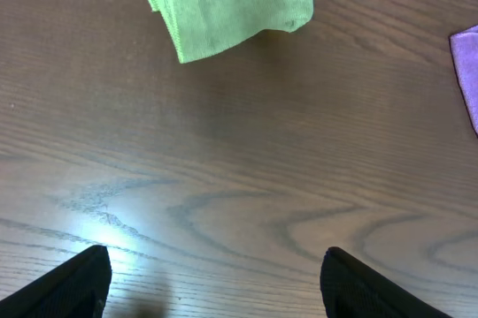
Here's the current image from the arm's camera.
The purple microfibre cloth at x=473, y=41, as compared with the small light-green terry cloth at x=212, y=25, is found further to the right in the image.
Gripper direction (vertical, image) to get away from the purple microfibre cloth at x=473, y=41: down.
